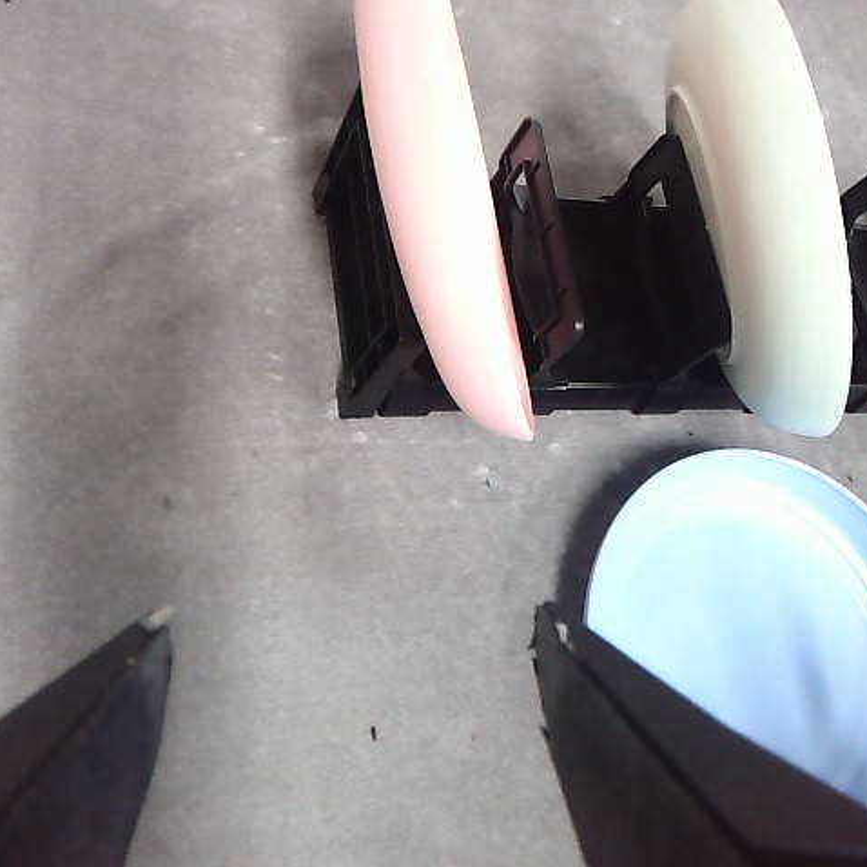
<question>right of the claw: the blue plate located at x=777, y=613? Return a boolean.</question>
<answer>true</answer>
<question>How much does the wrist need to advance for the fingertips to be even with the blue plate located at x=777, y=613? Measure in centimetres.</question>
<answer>Around 23.8 centimetres to go.</answer>
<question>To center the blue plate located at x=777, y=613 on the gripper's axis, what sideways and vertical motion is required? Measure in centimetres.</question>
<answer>The in-plane displacement from the gripper axis to the blue plate located at x=777, y=613 amounts to 20.2 centimetres right and 15.0 centimetres down.</answer>
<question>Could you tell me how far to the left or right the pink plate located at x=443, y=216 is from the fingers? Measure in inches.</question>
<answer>For the pink plate located at x=443, y=216: 1.0 inches right.</answer>
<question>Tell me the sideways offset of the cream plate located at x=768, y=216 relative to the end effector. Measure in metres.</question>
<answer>Should be 0.140 metres right.</answer>
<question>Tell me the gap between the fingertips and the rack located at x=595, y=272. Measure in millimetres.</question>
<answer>Around 341 millimetres, I'd say.</answer>
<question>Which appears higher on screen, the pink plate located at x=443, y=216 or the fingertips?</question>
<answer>The pink plate located at x=443, y=216 is higher in the image.</answer>
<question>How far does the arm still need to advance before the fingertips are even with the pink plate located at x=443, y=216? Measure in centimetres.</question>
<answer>Roughly 14.3 centimetres ahead of the tips.</answer>
